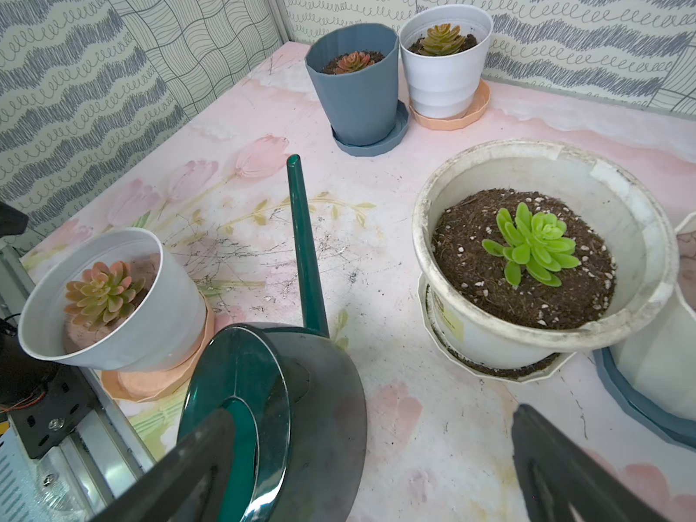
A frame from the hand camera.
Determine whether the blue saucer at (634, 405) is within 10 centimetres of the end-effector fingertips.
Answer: no
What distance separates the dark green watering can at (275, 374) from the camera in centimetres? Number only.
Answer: 17.3
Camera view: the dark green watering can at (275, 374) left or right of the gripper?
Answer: left
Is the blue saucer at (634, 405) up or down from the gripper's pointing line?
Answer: down
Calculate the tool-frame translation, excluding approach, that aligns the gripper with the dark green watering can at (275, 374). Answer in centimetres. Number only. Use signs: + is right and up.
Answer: [-5.7, -4.9]
